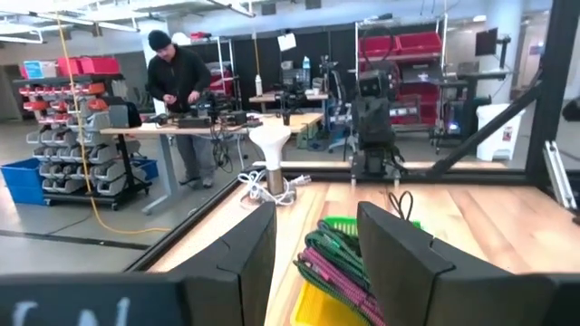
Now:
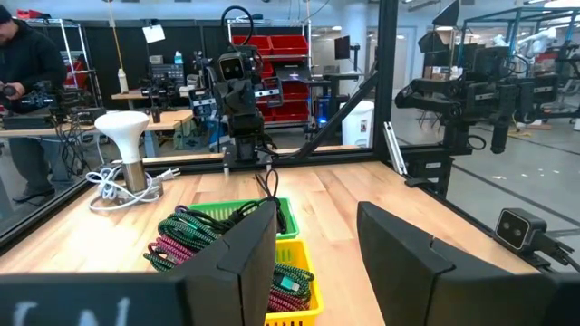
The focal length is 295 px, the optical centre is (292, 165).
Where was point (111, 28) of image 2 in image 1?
[253, 40]
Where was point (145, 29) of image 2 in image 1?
[279, 38]
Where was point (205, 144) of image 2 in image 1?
[327, 147]
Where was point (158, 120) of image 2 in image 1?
[287, 123]
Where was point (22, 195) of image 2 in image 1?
[185, 178]
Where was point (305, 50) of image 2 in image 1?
[439, 48]
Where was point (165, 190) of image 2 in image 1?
[298, 195]
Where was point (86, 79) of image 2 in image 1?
[231, 84]
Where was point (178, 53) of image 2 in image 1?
[306, 58]
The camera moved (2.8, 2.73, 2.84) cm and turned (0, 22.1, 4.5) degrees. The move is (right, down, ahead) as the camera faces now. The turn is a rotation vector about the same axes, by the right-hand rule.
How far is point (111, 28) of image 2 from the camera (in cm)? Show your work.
Same point in image 1: (253, 40)
Lens distortion: small
With the camera's turn undone = (253, 40) rotated by (0, -22.1, -4.5) degrees = (112, 30)
Disparity in y = 30 - 28 = 2 px, too small to triangulate
Depth by eye: about 397.2 cm
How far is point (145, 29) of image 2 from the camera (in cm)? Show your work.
Same point in image 1: (279, 38)
Lens distortion: small
With the camera's turn undone = (279, 38) rotated by (0, -22.1, -4.5) degrees = (145, 31)
Disparity in y = 31 - 29 = 2 px, too small to triangulate
Depth by eye: about 411.8 cm
